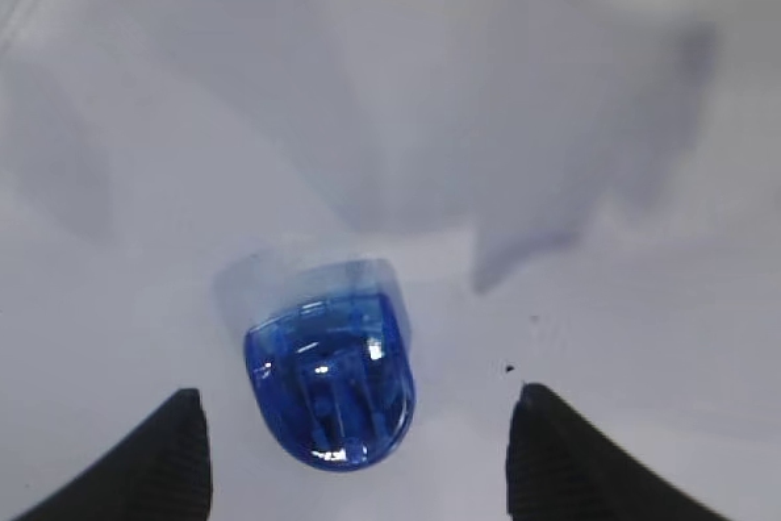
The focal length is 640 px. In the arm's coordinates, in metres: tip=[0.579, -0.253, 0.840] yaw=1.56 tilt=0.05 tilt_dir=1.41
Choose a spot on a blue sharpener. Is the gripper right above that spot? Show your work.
Blue sharpener: pixel (331, 386)
Going straight down, the gripper lands at: (347, 326)
Error right in the picture ~ -0.004 m
Error up in the picture ~ -0.014 m
Picture right, in the arm's axes = (cos(yaw), sin(yaw)) = (cos(1.56), sin(1.56)) = (0.011, 1.000)
Picture up, in the arm's axes = (-sin(yaw), cos(yaw)) = (-1.000, 0.011)
Move = error right * picture right + error up * picture up = -0.004 * (0.011, 1.000) + (-0.014) * (-1.000, 0.011) = (0.014, -0.004) m
Goal = tip + move = (0.579, -0.253) + (0.014, -0.004) = (0.593, -0.257) m
Distance to move = sqrt(0.014**2 + (-0.004)**2) = 0.015 m
Lined up (within 0.02 m)? 0.015 < 0.02, so yes
